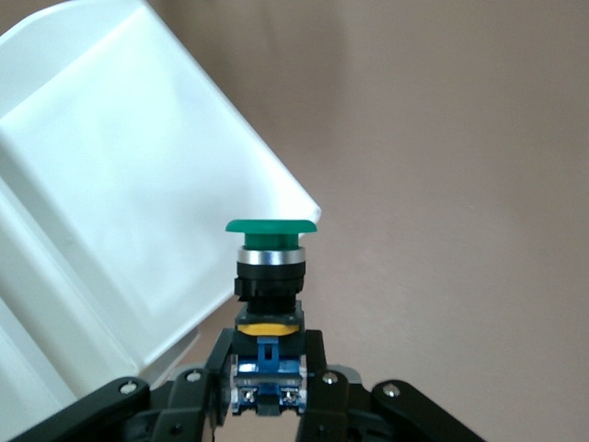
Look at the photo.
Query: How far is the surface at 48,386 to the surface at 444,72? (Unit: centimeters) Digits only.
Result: 50.4
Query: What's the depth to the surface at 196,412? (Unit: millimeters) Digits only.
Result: 94
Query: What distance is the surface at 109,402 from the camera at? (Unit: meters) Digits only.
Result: 0.103
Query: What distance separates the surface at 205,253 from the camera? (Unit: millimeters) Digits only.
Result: 349
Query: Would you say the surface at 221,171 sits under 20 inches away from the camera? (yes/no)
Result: yes
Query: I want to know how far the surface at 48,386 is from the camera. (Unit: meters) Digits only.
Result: 0.309
